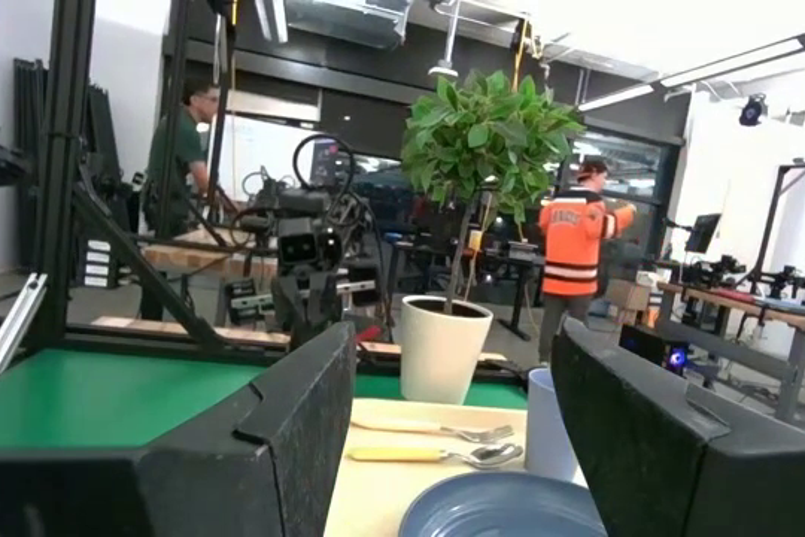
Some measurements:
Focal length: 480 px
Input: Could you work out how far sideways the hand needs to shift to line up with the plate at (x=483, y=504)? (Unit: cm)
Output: right by 3.9
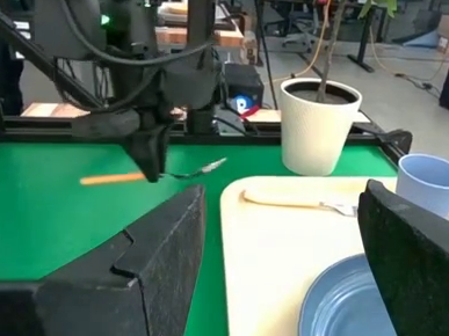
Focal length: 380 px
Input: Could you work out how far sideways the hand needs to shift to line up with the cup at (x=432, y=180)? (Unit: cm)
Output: right by 21.3
